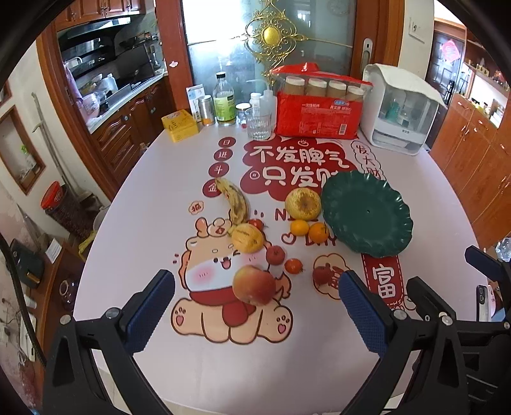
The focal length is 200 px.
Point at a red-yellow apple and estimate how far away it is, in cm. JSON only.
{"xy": [253, 284], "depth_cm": 26.9}
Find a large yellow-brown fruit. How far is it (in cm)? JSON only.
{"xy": [302, 204], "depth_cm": 36.3}
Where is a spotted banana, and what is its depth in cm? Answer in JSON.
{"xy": [234, 202], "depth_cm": 39.3}
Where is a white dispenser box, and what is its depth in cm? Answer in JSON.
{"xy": [402, 111], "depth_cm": 43.8}
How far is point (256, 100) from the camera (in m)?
0.591
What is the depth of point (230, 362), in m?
0.246
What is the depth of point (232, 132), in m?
0.617
